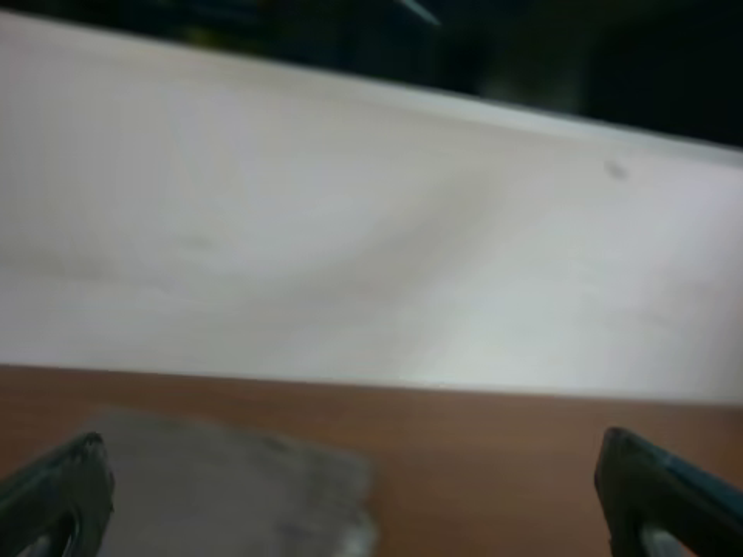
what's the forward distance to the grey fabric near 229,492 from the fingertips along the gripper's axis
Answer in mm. about 235 mm
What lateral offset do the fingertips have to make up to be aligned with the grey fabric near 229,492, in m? 0.110 m left
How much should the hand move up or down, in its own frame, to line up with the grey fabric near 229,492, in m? 0.282 m down
